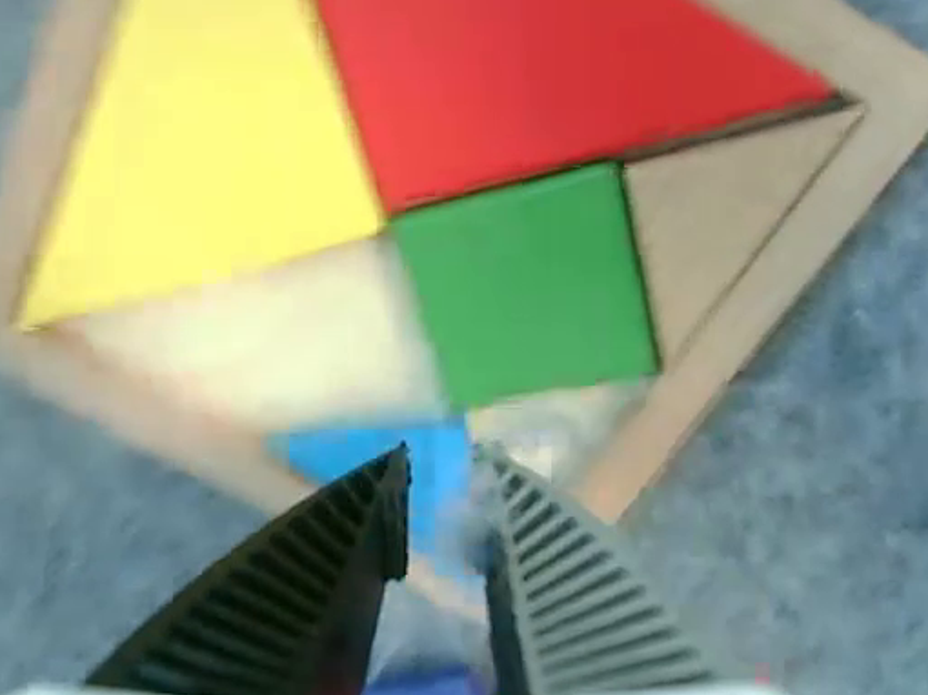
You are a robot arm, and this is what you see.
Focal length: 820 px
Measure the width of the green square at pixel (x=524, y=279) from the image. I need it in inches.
The green square at pixel (x=524, y=279): about 1.4in.

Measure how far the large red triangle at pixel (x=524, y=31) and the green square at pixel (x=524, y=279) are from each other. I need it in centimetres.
Around 3.7cm, point to point.

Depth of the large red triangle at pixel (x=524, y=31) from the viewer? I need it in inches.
Somewhere near 4.6in.

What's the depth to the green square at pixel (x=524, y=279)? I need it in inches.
5.1in or so.

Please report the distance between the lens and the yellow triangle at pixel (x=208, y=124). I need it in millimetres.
That's 126mm.

